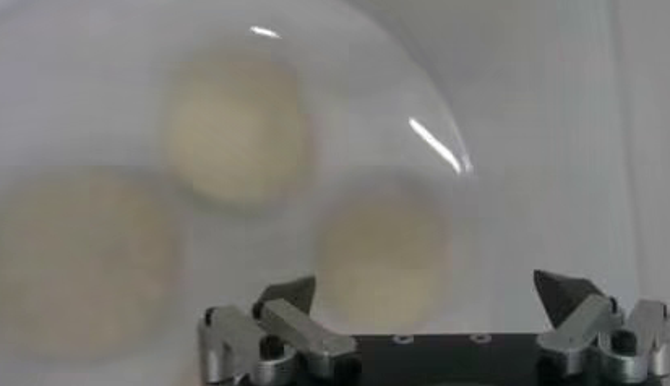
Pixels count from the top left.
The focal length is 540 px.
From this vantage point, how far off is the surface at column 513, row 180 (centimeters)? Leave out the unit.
38.4
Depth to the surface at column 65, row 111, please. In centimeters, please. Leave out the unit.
26.6
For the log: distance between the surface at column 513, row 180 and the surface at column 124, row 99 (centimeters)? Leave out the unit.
26.2
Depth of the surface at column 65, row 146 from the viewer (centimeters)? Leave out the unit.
26.7
